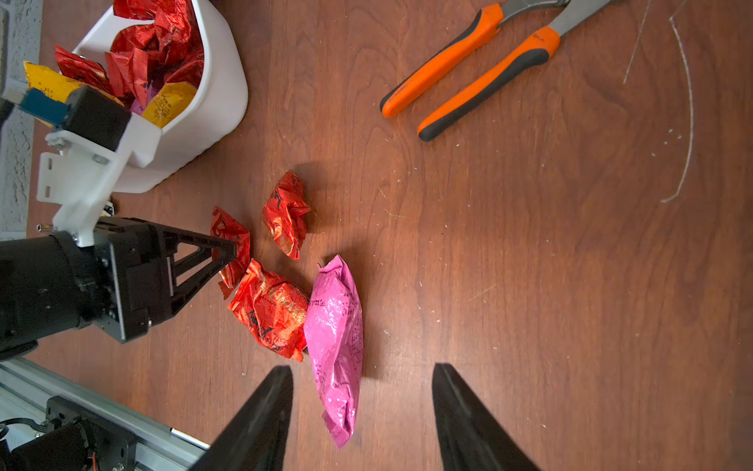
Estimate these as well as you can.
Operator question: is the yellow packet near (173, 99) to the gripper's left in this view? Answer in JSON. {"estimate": true}
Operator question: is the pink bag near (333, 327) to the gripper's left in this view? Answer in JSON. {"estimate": true}
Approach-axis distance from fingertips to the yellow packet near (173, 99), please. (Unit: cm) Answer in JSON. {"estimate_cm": 21.2}
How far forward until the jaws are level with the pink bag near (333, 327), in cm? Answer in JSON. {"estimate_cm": 9.0}
